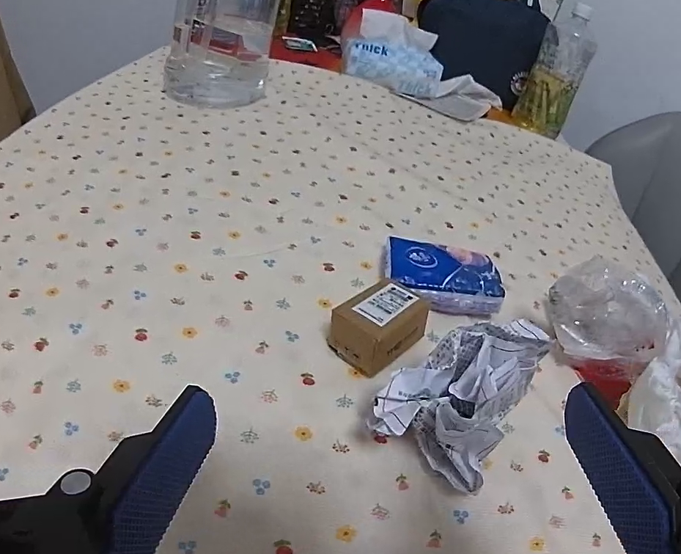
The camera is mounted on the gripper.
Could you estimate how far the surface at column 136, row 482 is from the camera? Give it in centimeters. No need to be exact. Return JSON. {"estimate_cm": 7}
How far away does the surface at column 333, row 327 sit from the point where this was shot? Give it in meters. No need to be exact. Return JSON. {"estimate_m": 0.23}
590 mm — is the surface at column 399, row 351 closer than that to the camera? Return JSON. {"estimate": true}
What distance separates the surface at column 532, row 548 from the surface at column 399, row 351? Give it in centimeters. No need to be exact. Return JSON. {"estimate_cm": 13}
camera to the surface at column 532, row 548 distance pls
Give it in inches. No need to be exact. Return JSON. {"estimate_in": 7}
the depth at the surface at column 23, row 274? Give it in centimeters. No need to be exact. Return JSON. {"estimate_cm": 22}
